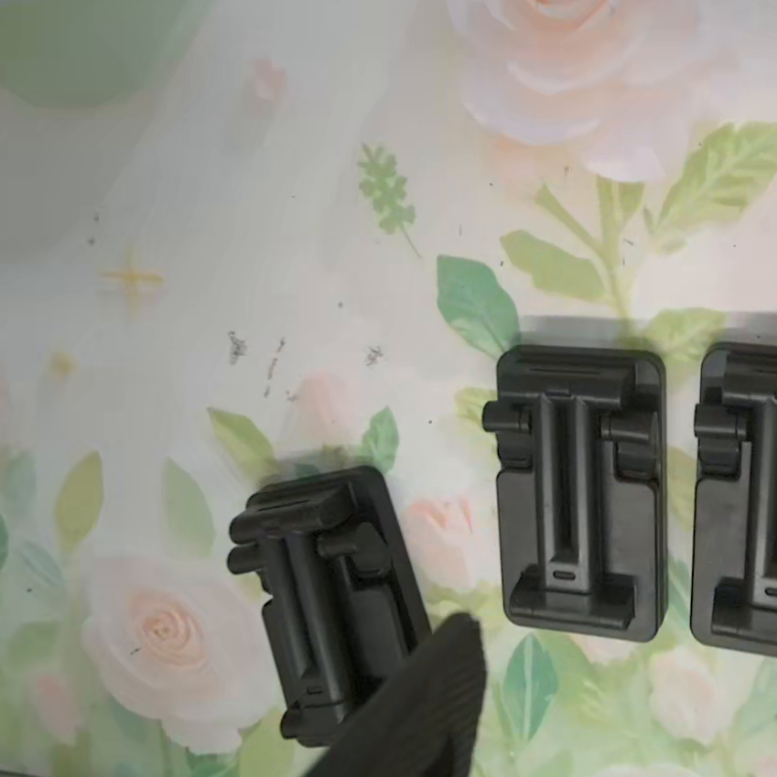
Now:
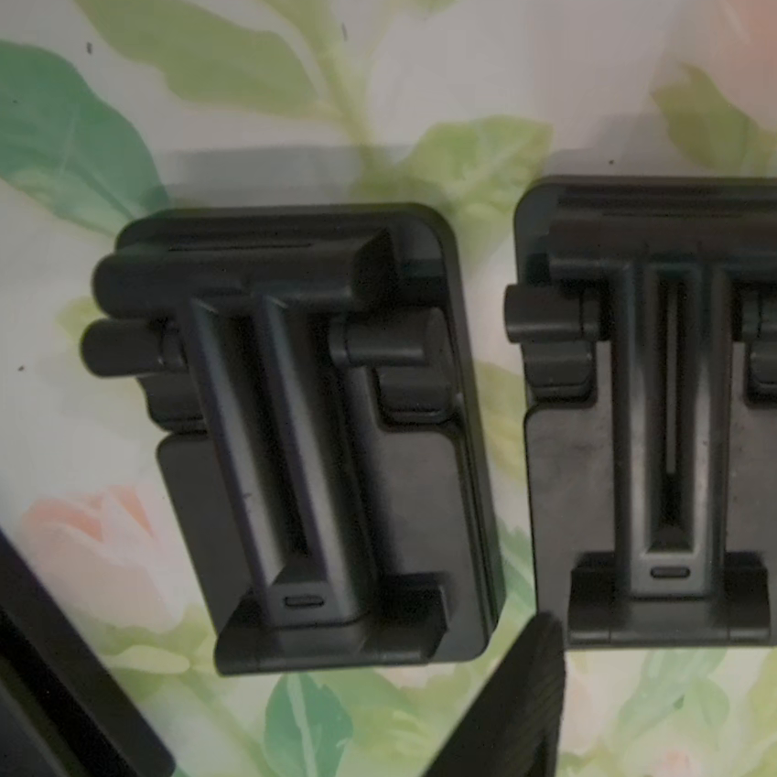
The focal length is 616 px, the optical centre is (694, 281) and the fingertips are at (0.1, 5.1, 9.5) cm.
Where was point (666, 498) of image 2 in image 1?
out of view
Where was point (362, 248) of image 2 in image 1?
[625, 376]
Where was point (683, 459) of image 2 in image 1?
out of view
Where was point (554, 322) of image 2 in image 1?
[720, 427]
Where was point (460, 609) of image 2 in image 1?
[644, 603]
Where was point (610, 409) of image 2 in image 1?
[748, 484]
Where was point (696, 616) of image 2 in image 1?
out of view
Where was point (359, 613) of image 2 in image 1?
[590, 590]
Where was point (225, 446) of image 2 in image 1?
[541, 475]
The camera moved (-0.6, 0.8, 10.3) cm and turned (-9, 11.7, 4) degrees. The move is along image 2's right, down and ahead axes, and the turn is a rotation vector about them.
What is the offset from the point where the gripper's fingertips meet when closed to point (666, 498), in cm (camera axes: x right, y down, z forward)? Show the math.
Match in image 1: out of view, so can't triangulate
Depth ≈ 14.9 cm
Right of the camera ≈ -0.7 cm
Down from the camera ≈ 4.9 cm
From the fingertips = (right, down, depth) - fingertips = (-0.7, 4.9, 14.9) - (0.1, 5.1, 9.5) = (-0.8, -0.2, 5.4) cm
Between the fingers? no
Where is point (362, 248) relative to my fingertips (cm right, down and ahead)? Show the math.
Match in image 1: (625, 376)
Lens distortion: small
With the camera's turn undone = (625, 376) rotated by (9, -11.7, -4) degrees = (498, 289)
Shift in x = 498 - 362 = 136 px
Pixels from centre = 498 - 694 = -196 px
Depth = (focal length * move right - pixels from centre * move ahead) / shift = (616 * (-0.6) - (-196) * 10.3) / 136 = (-369.6 - (-2018.8)) / 136 = 1649.2 / 136 = 12.1 cm
Right of the camera = (x - centre x) * depth / focal length = (362 - 694) * 12.1 / 616 = -6.5 cm
Down from the camera = (y - centre y) * depth / focal length = (248 - 281) * 12.1 / 616 = -0.6 cm
From the fingertips = (right, down, depth) - fingertips = (-6.5, -0.6, 12.1) - (0.1, 5.1, 9.5) = (-6.6, -5.7, 2.6) cm
Between the fingers? no
